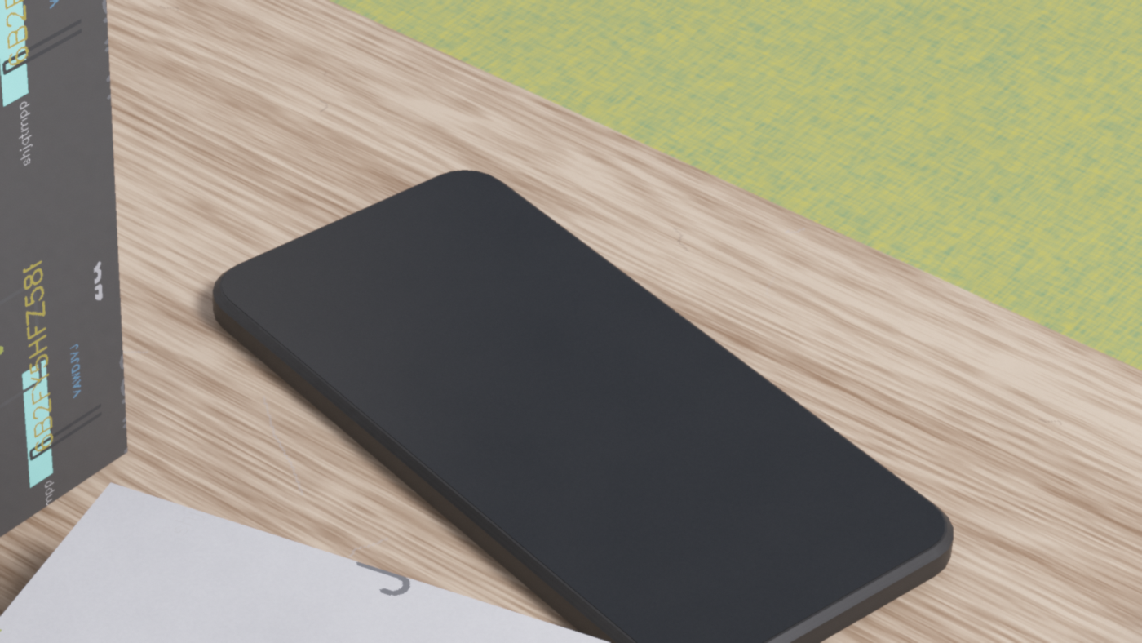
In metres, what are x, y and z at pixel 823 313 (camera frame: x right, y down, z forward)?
(0.055, -0.002, 0.755)

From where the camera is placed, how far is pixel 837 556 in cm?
68.0

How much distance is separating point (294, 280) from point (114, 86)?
96 millimetres

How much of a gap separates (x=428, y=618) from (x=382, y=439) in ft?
0.254

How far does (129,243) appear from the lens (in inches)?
30.08

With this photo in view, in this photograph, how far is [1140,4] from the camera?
2.613 metres

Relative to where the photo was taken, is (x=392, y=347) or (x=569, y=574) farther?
(x=392, y=347)

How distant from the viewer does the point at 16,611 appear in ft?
2.068

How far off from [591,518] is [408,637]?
68mm

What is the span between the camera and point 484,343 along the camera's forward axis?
28.67 inches

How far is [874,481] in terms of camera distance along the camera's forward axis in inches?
27.50

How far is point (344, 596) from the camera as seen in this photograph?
63.7 cm

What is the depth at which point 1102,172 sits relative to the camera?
2437 millimetres

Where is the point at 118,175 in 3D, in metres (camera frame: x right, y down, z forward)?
(-0.102, -0.033, 0.784)

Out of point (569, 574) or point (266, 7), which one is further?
point (266, 7)

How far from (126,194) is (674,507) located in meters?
0.164

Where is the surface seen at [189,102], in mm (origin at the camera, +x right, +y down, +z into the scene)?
(-89, -51, 808)

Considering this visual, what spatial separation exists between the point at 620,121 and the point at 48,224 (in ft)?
5.956

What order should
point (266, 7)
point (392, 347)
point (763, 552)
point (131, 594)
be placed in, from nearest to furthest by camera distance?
point (131, 594), point (763, 552), point (392, 347), point (266, 7)

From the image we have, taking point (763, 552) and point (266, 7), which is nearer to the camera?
point (763, 552)

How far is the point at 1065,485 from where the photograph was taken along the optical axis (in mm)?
713

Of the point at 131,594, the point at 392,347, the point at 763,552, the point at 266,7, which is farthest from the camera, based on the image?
the point at 266,7

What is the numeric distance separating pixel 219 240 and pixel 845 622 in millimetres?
178
